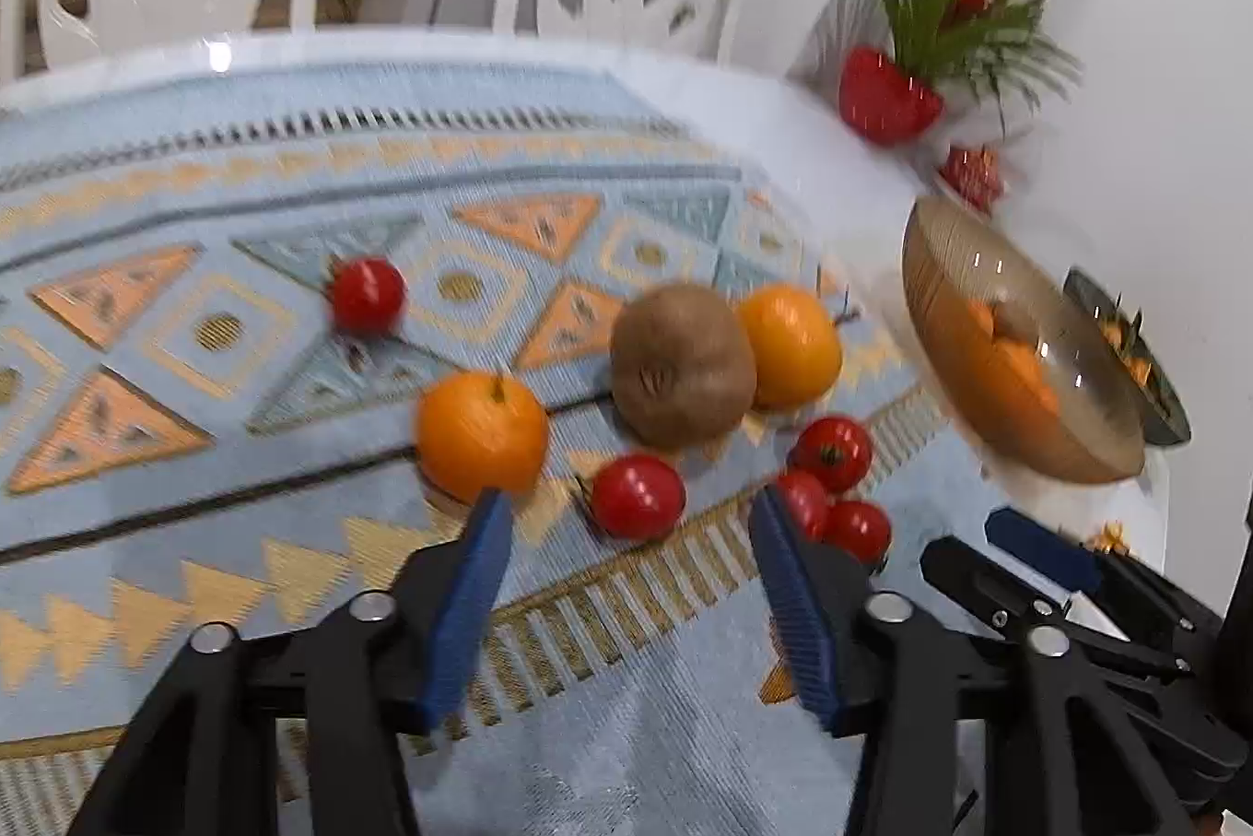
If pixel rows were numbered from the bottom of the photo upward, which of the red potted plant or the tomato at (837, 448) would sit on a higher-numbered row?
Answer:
The red potted plant
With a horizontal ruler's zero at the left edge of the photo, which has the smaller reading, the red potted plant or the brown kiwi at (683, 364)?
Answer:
The brown kiwi
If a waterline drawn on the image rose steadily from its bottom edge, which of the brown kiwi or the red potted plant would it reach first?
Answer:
The brown kiwi
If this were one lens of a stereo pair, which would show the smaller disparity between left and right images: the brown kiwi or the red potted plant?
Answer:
The red potted plant
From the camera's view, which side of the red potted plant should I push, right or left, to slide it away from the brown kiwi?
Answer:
Left
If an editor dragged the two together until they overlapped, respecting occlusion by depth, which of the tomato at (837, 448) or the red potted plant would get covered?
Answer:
The red potted plant
